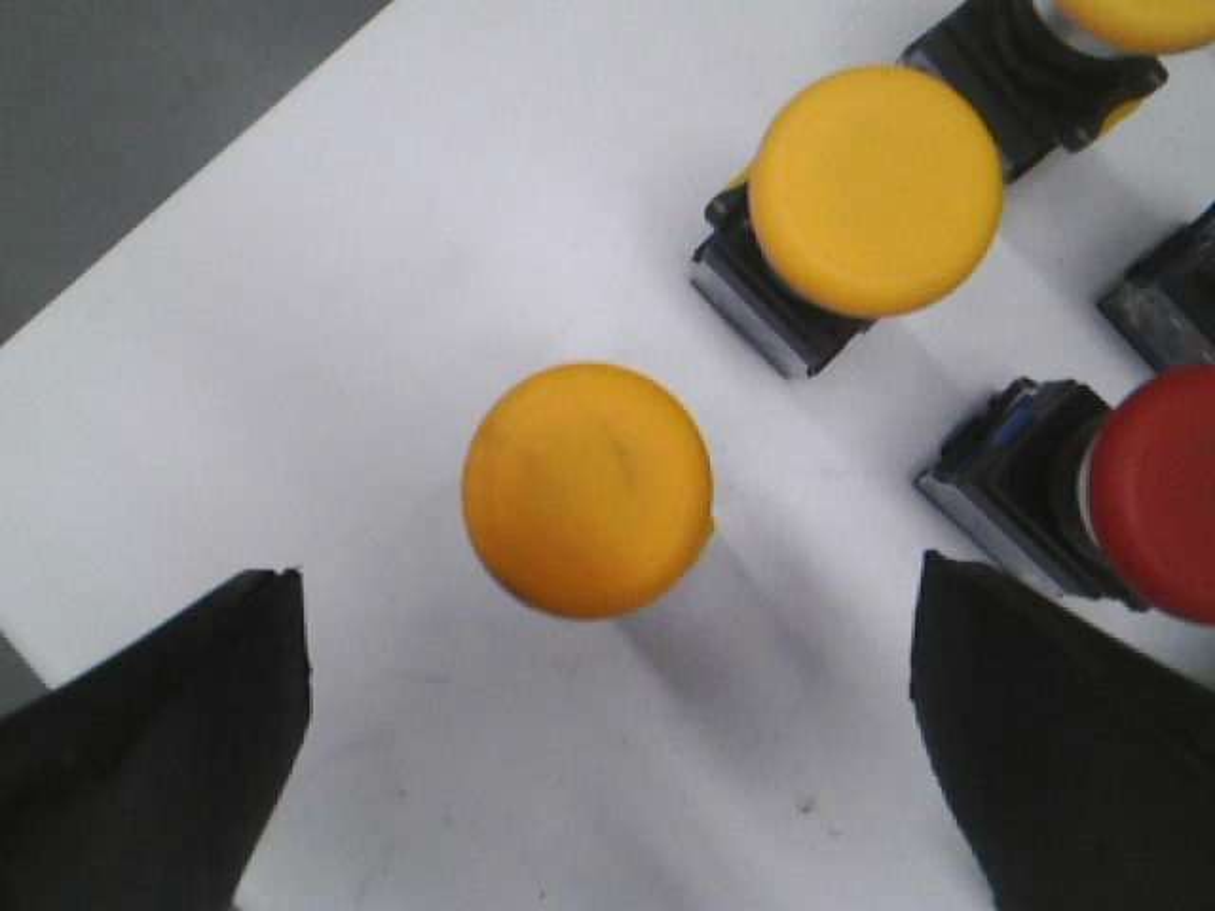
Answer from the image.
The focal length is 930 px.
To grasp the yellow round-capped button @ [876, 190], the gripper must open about 3.8 cm.
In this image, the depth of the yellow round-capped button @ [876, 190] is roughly 14.1 cm.
